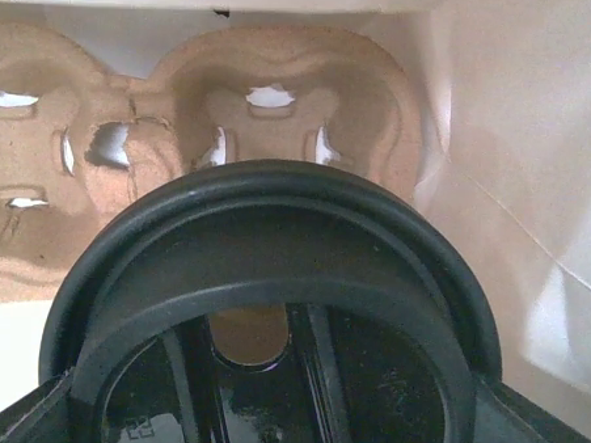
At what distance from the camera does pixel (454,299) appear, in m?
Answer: ~0.101 m
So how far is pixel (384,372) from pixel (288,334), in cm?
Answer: ~1.8 cm
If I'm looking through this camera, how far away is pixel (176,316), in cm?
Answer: ~7.6 cm
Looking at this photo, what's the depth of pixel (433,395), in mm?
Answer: ~88 mm
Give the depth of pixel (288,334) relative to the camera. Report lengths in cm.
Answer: ~9.4 cm
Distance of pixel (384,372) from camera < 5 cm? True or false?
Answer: false
